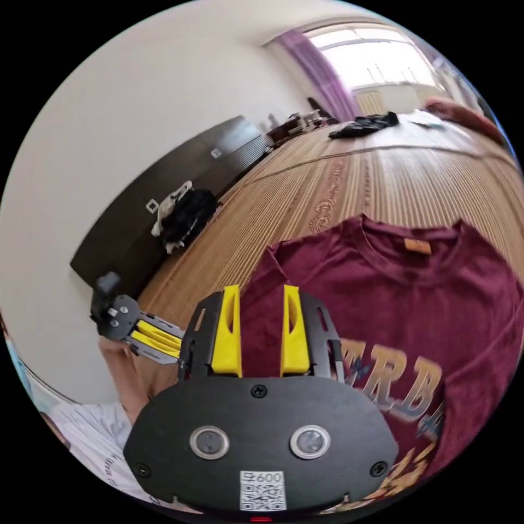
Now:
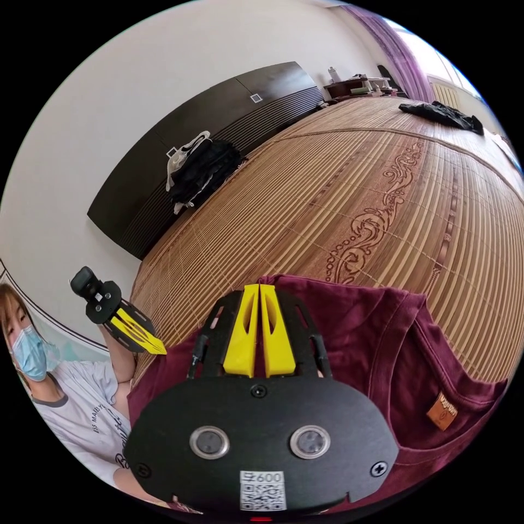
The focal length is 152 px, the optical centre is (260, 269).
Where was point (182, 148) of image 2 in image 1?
[170, 197]
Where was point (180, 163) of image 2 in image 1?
[169, 209]
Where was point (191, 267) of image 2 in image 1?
[204, 279]
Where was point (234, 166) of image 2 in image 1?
[213, 209]
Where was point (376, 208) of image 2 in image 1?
[325, 201]
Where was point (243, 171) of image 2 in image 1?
[222, 213]
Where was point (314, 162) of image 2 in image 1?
[280, 192]
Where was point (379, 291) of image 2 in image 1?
[339, 225]
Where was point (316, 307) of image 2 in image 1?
[313, 246]
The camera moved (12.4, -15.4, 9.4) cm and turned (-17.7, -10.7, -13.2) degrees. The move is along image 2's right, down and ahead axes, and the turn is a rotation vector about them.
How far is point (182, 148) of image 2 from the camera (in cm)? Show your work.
Match in image 1: (170, 197)
Lens distortion: too large to triangulate
Depth by eye ≈ 56.6 cm
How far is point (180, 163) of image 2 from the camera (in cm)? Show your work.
Match in image 1: (169, 209)
Lens distortion: too large to triangulate
Depth by eye ≈ 60.0 cm
